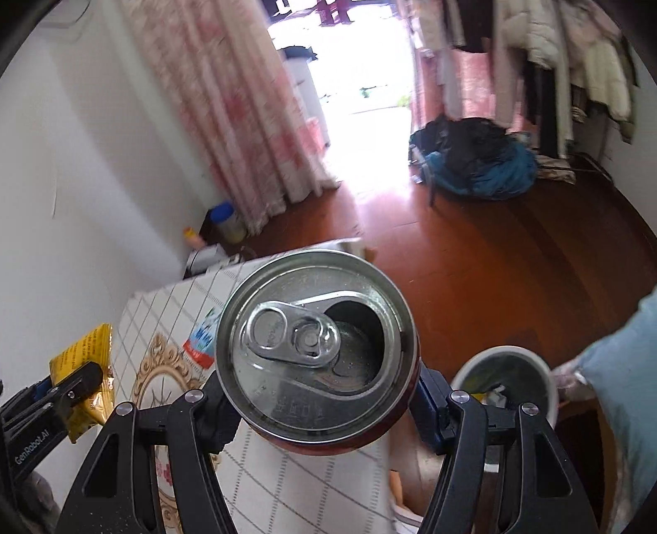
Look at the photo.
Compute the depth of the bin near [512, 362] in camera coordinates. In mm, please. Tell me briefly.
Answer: That's 413 mm.
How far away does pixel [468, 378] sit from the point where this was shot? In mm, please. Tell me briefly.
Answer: Approximately 422 mm.
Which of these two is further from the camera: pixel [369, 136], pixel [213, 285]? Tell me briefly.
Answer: I think pixel [369, 136].
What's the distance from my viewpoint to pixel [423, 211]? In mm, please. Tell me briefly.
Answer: That's 1093 mm.
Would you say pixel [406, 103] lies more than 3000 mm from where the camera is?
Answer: no
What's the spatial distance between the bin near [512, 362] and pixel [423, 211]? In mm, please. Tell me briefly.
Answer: Close to 817 mm.
